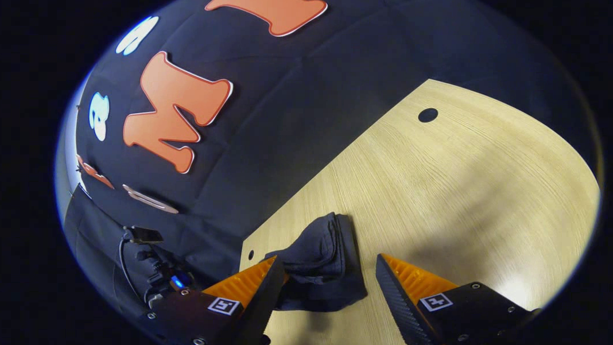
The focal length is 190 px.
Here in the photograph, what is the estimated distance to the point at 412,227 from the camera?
236 mm

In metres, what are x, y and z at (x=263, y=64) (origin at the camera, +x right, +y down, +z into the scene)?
(-0.104, -0.278, 0.336)

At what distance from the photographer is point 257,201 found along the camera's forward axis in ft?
2.107

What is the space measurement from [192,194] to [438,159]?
0.736m

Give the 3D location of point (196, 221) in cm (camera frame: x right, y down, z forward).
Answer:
(-51.8, 24.5, 70.9)

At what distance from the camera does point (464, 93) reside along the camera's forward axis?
27.7 centimetres

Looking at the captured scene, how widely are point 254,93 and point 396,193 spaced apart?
393mm

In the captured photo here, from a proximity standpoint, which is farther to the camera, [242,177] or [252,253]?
[252,253]

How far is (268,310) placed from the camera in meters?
0.087

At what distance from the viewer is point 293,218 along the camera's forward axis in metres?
0.555

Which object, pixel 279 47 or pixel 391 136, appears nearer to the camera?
pixel 279 47

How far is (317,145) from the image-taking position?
0.517m

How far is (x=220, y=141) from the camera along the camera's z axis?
17.70 inches

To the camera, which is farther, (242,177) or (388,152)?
(242,177)

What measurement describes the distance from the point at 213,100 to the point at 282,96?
170 millimetres

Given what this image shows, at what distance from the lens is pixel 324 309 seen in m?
0.245

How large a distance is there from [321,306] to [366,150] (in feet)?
1.396
